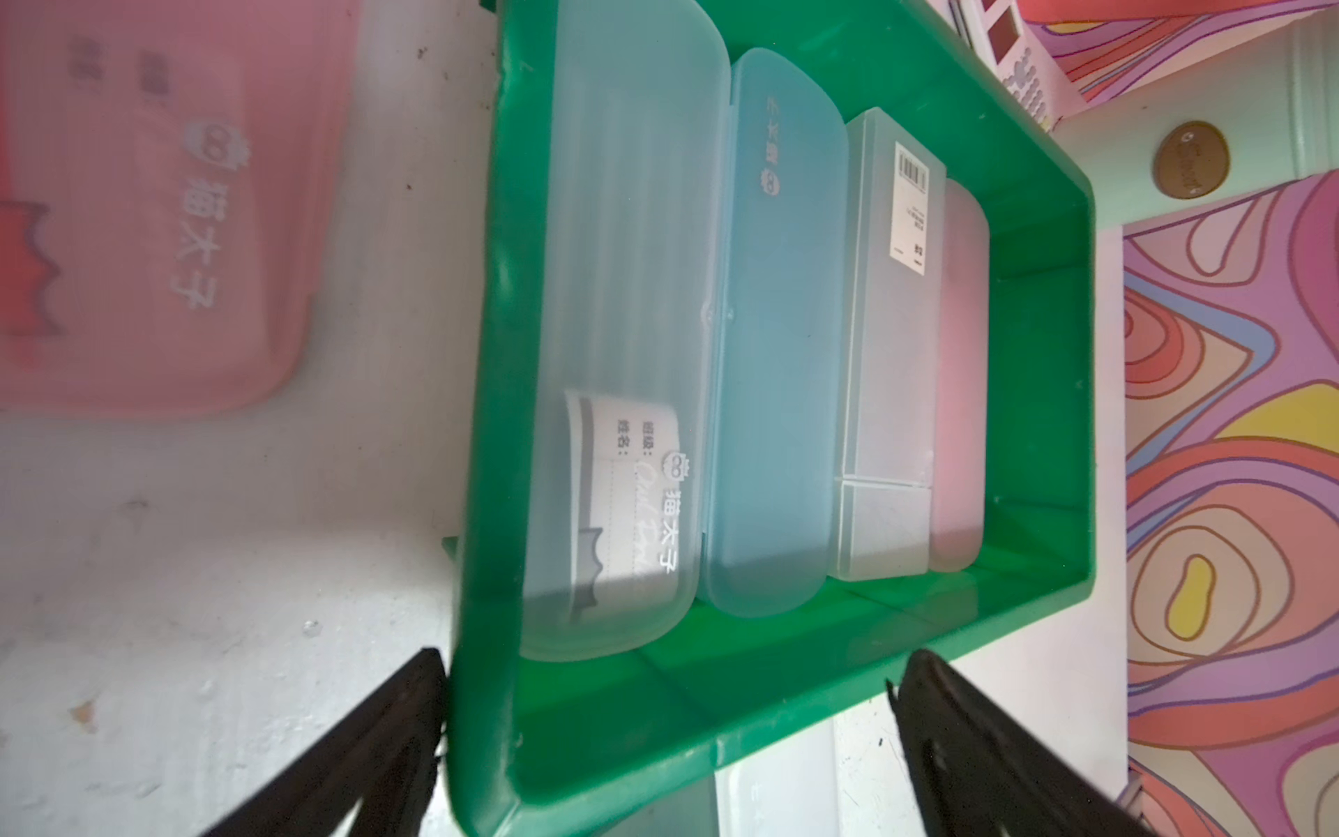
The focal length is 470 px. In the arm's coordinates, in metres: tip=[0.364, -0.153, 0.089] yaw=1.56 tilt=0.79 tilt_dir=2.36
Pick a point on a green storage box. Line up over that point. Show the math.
Green storage box: pixel (796, 696)
Spot straight below the gripper: (542, 585)
Offset right in the picture ≈ 0.056 m
Offset up in the picture ≈ -0.026 m
Picture right, in the arm's axes = (cos(yaw), sin(yaw)) = (cos(1.56), sin(1.56)) = (0.011, 1.000)
Picture up, in the arm's axes = (-sin(yaw), cos(yaw)) = (-1.000, 0.011)
Move = offset right × picture right + offset up × picture up = 0.056 × (0.011, 1.000) + (-0.026) × (-1.000, 0.011) = (0.027, 0.056) m
New position = tip + move = (0.364, -0.153) + (0.027, 0.056) = (0.391, -0.097) m
Length of the move = √(0.027² + 0.056²) = 0.062 m
Lined up to begin with (within 0.02 m)? 0.062 ≥ 0.02, so no
